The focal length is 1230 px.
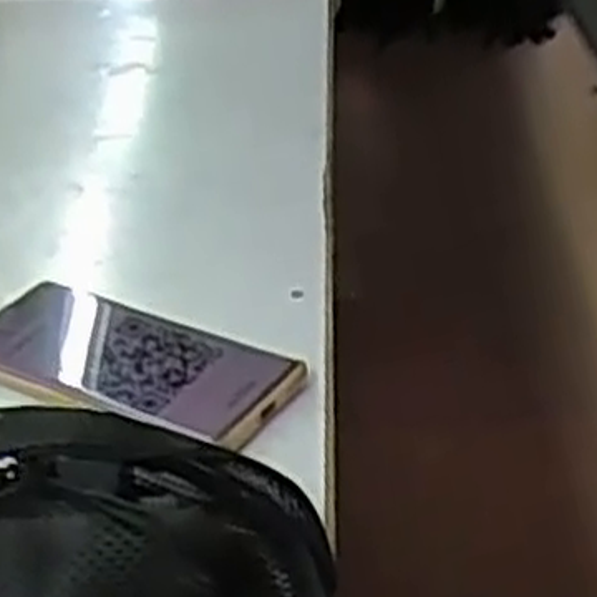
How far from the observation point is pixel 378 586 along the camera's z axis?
6.407 ft

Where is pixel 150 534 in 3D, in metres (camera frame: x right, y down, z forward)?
(-0.048, 0.076, 0.390)

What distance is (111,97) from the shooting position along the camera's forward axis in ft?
2.981

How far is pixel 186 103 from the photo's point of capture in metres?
0.914

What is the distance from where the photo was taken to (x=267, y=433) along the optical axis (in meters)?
0.551

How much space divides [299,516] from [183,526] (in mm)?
66

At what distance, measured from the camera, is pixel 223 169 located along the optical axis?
838 millimetres

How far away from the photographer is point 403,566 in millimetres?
1969

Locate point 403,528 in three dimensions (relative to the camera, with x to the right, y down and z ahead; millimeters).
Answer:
(167, 363, 1932)

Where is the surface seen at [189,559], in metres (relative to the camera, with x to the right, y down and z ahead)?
(-0.035, 0.085, 0.394)

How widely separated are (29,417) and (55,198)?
0.295 meters

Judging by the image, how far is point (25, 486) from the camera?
40.2 centimetres

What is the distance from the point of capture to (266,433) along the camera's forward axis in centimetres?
55.1

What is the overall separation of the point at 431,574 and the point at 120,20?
4.036 feet

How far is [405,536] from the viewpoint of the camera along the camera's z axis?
6.382 feet

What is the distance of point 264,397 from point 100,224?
0.226 meters
